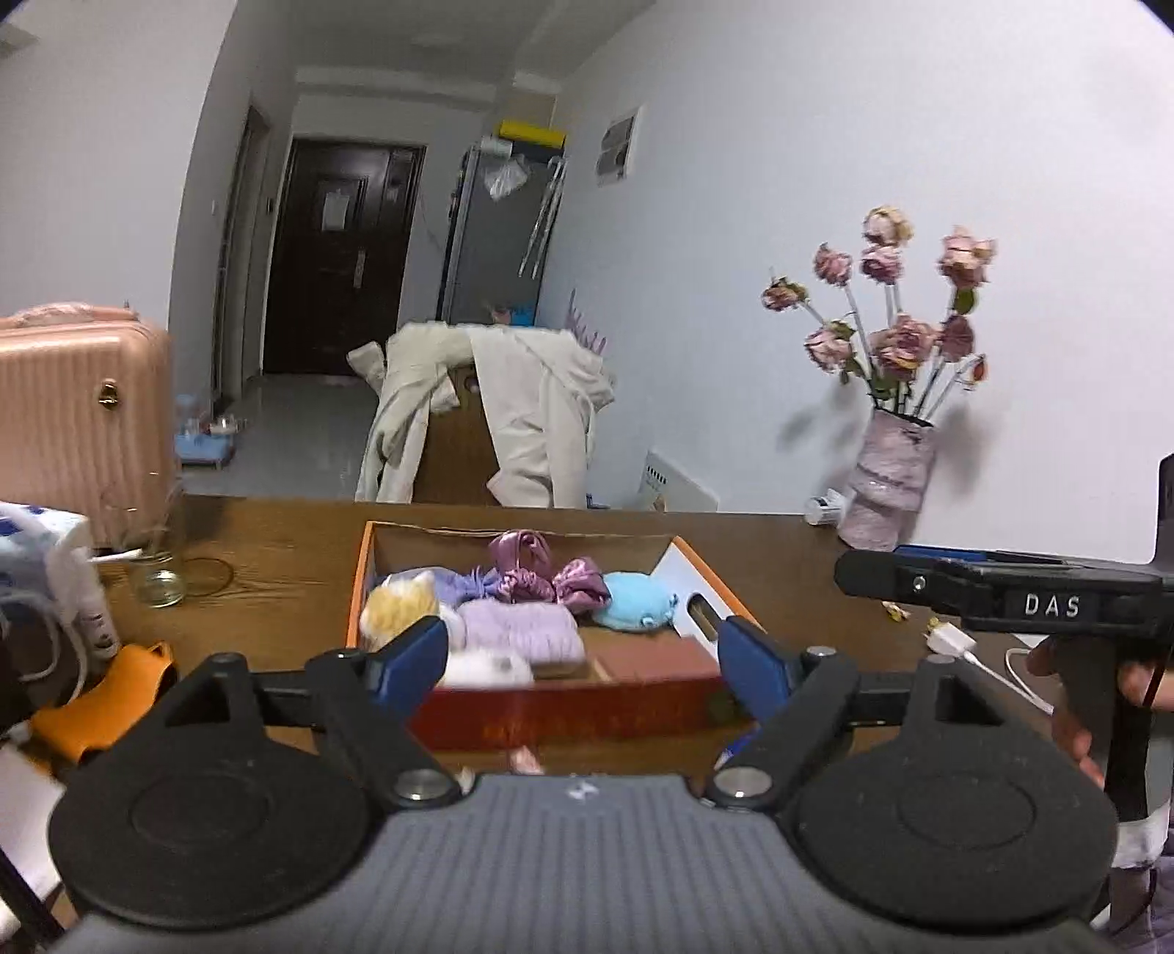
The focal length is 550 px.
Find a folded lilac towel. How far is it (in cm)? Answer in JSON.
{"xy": [524, 631], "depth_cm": 42.4}
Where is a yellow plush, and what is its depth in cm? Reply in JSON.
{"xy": [392, 606], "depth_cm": 34.0}
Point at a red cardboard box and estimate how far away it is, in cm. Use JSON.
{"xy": [572, 715], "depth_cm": 35.4}
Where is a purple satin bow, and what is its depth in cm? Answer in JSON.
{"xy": [543, 573], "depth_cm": 50.6}
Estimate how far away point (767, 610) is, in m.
0.612
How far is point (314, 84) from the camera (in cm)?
305.2
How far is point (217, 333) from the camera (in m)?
2.921
